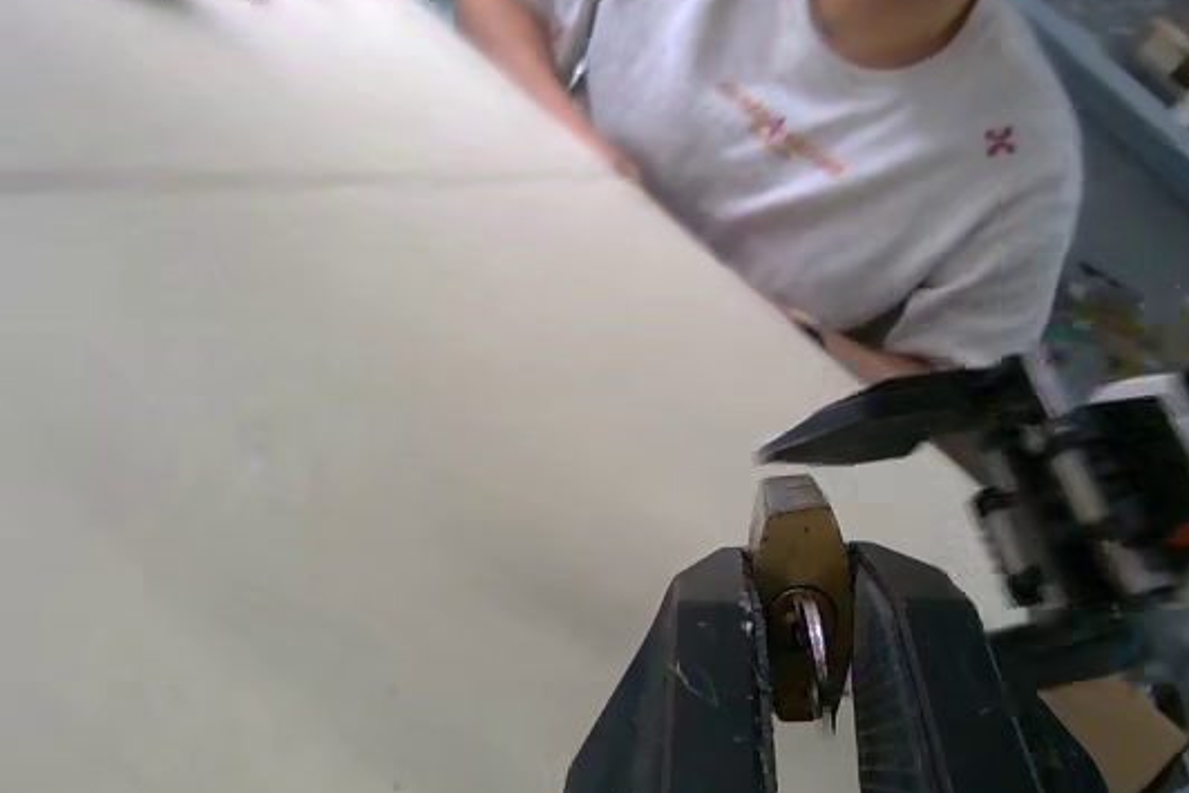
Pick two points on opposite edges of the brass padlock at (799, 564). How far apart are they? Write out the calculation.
Physical size ≈ 2.8 cm
Opposite edges: (784, 477), (827, 715)
Size in the image = sqrt((827 - 784)^2 + (715 - 477)^2) = 242 px
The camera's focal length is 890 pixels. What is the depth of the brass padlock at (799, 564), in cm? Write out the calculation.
Distance from the camera = focal length * physical size / size in the image = 890 * 2.8 / 242 = 10.3 cm
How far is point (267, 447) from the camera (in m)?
0.206
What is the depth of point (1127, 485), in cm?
18.9
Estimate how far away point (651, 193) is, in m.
0.721
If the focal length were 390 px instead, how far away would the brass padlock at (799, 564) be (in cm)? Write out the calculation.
Distance from the camera = focal length * physical size / size in the image = 390 * 2.8 / 242 = 4.5 cm
